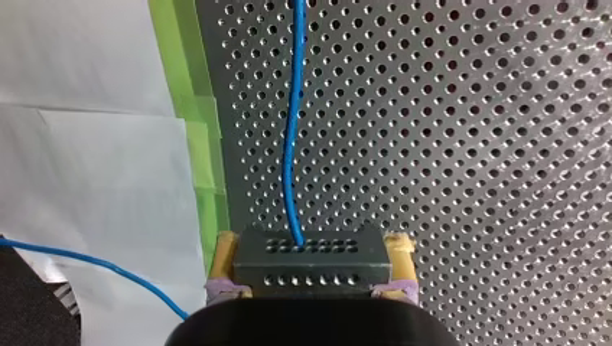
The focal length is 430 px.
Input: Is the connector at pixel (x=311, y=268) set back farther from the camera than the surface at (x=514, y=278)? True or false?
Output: False.
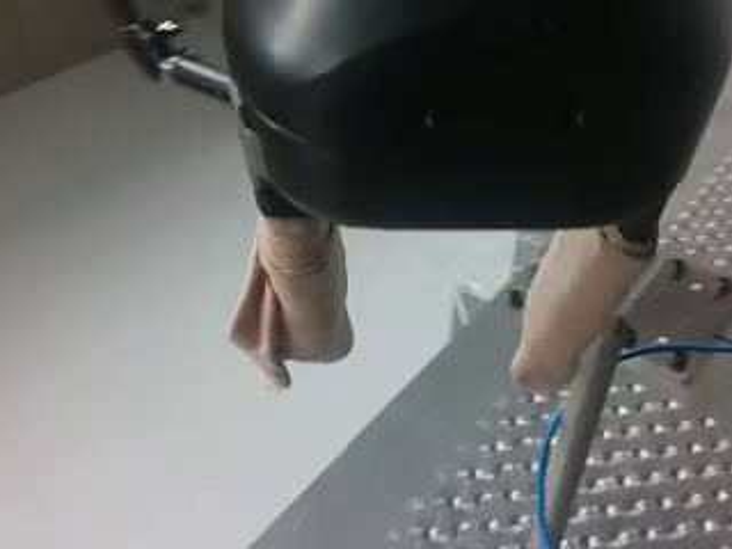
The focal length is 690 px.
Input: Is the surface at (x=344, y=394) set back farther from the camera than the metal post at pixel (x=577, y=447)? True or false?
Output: True.
